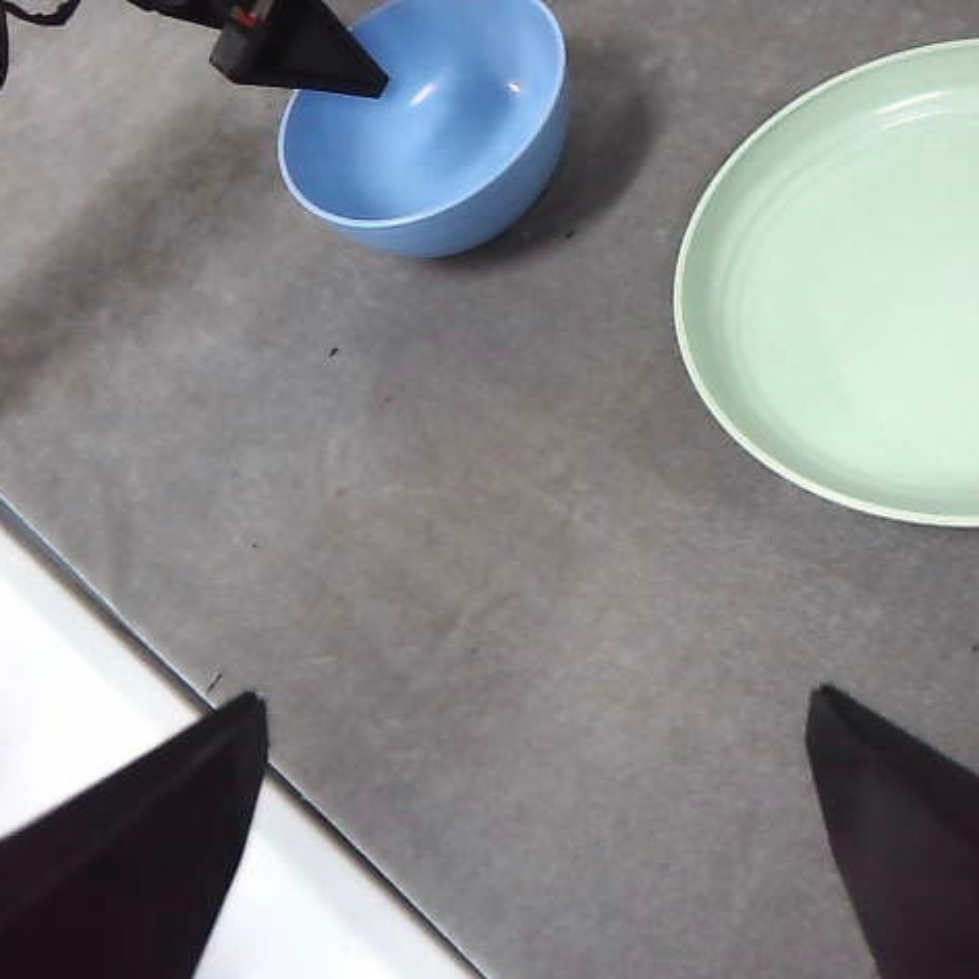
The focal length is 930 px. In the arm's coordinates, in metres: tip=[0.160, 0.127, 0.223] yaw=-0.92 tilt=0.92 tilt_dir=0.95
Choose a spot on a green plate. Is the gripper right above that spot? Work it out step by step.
Green plate: pixel (928, 295)
Where the gripper would land: (768, 879)
Error right in the image ≈ 0.081 m
Error up in the image ≈ 0.201 m
Image right, in the arm's axes = (cos(yaw), sin(yaw)) = (cos(-0.92), sin(-0.92)) = (0.606, -0.796)
Image up, in the arm's axes = (-sin(yaw), cos(yaw)) = (0.796, 0.606)
Move = error right × image right + error up × image up = 0.081 × (0.606, -0.796) + 0.201 × (0.796, 0.606) = (0.209, 0.057) m
Target = tip + move = (0.160, 0.127) + (0.209, 0.057) = (0.369, 0.184) m
Distance to move = √(0.209² + 0.057²) = 0.217 m
Lined up (within 0.02 m)? 0.217 ≥ 0.02, so no
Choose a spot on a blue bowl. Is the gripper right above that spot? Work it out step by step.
Blue bowl: pixel (422, 171)
Where the gripper would land: (768, 879)
Error right in the image ≈ -0.130 m
Error up in the image ≈ 0.325 m
Image right, in the arm's axes = (cos(yaw), sin(yaw)) = (cos(-0.92), sin(-0.92)) = (0.606, -0.796)
Image up, in the arm's axes = (-sin(yaw), cos(yaw)) = (0.796, 0.606)
Move = error right × image right + error up × image up = -0.130 × (0.606, -0.796) + 0.325 × (0.796, 0.606) = (0.180, 0.300) m
Target = tip + move = (0.160, 0.127) + (0.180, 0.300) = (0.340, 0.427) m
Distance to move = √(0.180² + 0.300²) = 0.350 m
Lined up (within 0.02 m)? 0.350 ≥ 0.02, so no
